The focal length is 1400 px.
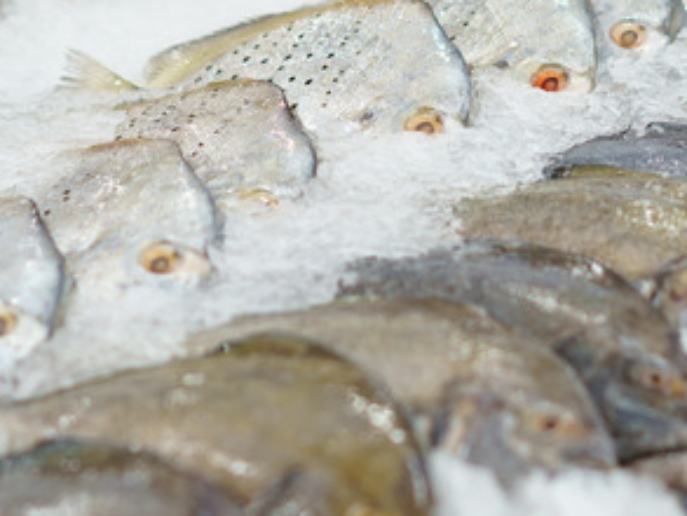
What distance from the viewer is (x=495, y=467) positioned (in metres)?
1.62

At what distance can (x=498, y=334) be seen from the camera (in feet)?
5.63

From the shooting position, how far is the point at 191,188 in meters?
2.19

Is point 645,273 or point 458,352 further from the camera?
point 645,273

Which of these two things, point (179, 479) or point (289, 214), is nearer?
point (179, 479)

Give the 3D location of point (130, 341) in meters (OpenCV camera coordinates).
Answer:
(-0.29, 0.11, 1.96)

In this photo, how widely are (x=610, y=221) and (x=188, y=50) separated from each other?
3.46ft

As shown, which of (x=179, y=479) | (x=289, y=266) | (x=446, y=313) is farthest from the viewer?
(x=289, y=266)

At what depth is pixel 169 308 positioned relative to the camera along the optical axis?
6.68 ft

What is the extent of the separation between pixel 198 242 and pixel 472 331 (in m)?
0.57

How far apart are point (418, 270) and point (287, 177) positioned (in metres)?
0.43

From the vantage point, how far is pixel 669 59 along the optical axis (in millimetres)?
2796

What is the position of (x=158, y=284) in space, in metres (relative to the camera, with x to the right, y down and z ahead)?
(-0.27, 0.04, 2.10)

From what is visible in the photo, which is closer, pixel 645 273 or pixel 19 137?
pixel 645 273

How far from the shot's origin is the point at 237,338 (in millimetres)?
1835

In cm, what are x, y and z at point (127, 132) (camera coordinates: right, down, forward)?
(-38, -22, 248)

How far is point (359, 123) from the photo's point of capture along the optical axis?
2.53 meters

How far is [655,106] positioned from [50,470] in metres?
1.47

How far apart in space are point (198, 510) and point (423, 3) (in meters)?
1.42

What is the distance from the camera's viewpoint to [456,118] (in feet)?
8.29

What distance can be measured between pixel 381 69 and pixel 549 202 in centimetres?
55

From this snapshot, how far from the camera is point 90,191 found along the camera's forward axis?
2.24 metres

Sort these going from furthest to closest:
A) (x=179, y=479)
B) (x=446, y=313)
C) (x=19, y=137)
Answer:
(x=19, y=137) → (x=446, y=313) → (x=179, y=479)
